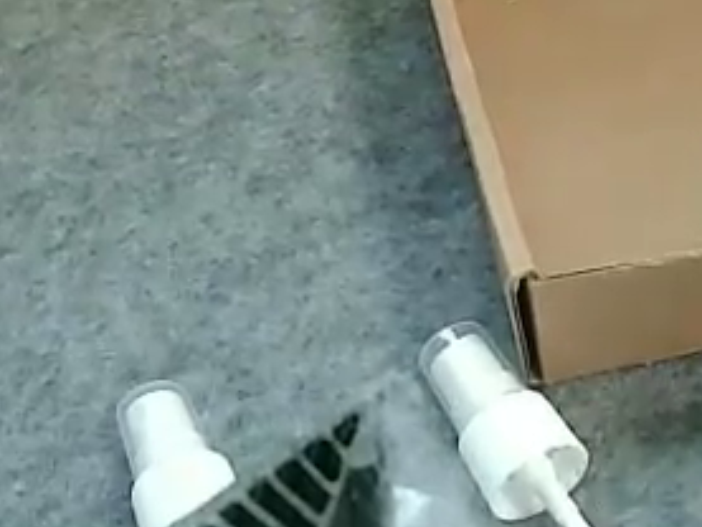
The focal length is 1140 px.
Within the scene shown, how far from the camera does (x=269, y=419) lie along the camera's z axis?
265 millimetres

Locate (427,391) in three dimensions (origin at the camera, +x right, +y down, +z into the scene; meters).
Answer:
(0.017, 0.029, 0.262)

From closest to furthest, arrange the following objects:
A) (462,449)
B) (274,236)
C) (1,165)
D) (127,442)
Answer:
(462,449) → (127,442) → (274,236) → (1,165)

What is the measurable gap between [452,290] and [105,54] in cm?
14.8

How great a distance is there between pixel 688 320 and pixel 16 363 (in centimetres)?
16.3

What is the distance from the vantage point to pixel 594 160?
0.956 feet

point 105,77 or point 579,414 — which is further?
point 105,77

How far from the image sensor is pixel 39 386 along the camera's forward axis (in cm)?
28.5

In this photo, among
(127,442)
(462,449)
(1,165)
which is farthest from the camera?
(1,165)

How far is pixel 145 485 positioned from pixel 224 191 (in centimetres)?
9.8

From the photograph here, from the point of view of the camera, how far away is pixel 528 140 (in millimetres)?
300

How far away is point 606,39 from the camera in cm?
31.7

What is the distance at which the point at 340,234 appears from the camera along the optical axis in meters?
0.30

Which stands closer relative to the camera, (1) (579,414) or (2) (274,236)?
(1) (579,414)

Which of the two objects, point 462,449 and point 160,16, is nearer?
point 462,449

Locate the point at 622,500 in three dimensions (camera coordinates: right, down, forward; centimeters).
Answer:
(5.6, 4.9, 23.5)

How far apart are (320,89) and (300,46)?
21 millimetres

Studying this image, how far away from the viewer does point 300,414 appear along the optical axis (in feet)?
0.87

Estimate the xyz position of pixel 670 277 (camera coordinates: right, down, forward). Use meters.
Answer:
(0.064, 0.003, 0.227)

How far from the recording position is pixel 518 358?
260 millimetres

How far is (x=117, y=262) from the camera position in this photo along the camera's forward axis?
30.5 cm

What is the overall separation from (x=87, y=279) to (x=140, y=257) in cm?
1.5

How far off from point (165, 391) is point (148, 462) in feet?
0.07
